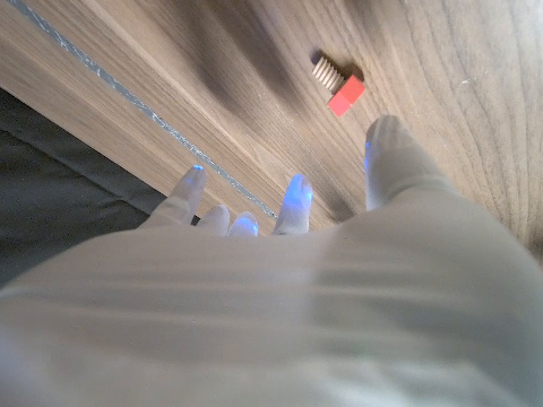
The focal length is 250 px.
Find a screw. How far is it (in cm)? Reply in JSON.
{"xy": [346, 89], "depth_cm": 15.9}
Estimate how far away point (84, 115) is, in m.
0.371
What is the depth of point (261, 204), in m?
0.413
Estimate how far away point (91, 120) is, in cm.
37.5
